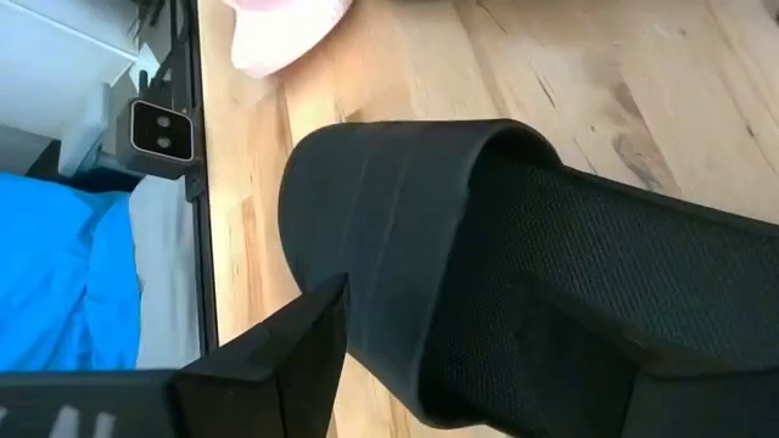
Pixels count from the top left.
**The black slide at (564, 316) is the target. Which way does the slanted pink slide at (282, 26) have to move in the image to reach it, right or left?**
Right.

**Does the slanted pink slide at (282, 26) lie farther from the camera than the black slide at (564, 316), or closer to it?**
Farther.

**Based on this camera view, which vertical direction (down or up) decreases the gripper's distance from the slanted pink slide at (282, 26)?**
Up.

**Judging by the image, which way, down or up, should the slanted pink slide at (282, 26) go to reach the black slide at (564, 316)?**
Down.

